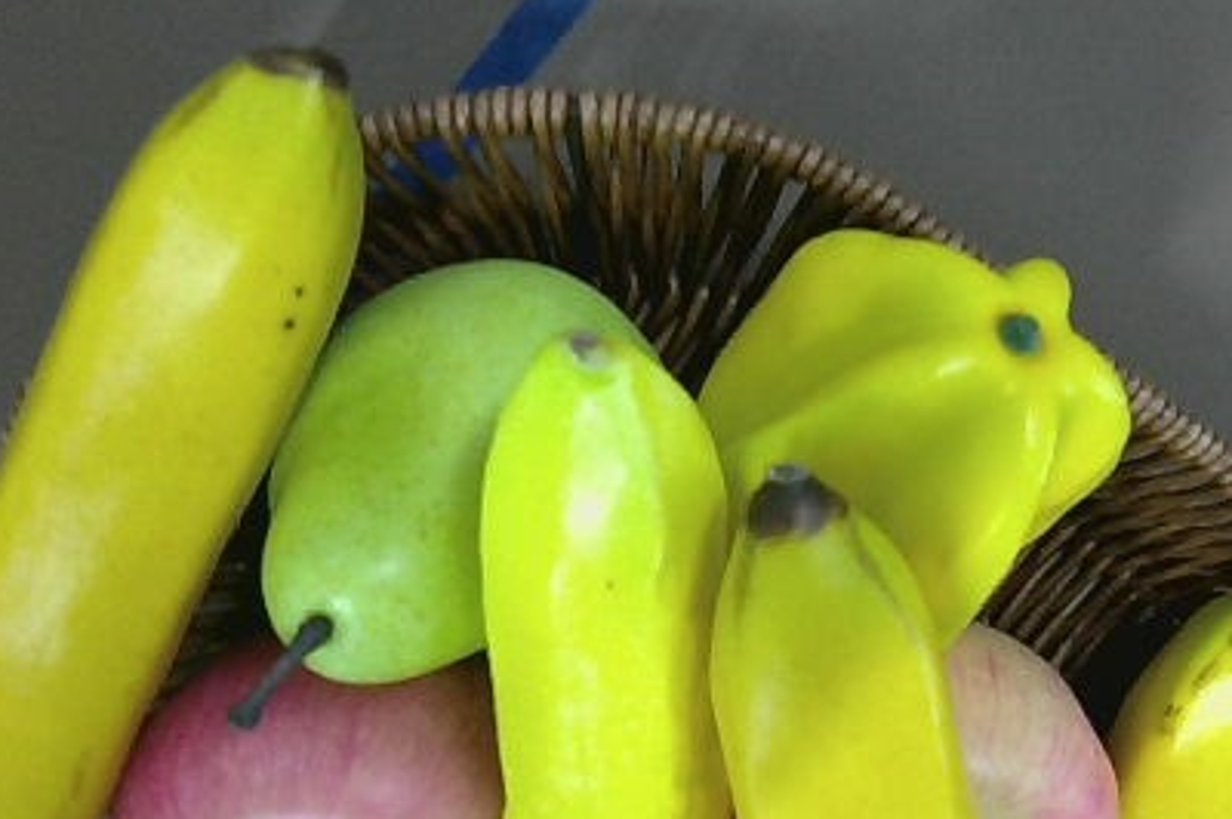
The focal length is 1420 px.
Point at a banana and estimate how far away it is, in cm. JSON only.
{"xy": [207, 290], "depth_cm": 20.6}
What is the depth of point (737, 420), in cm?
21.8
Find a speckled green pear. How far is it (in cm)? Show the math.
Position in the image: (371, 577)
Opposite edges: (308, 662), (538, 265)
Apparent span = √((538 − 308)² + (662 − 265)²) = 459 px
Physical span ≈ 7.4 cm
Distance = focal length × physical span / apparent span = 1420 × 7.4 / 459 = 22.9 cm
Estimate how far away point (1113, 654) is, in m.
0.305
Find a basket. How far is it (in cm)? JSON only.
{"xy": [679, 207], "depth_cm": 25.7}
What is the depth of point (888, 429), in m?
0.207
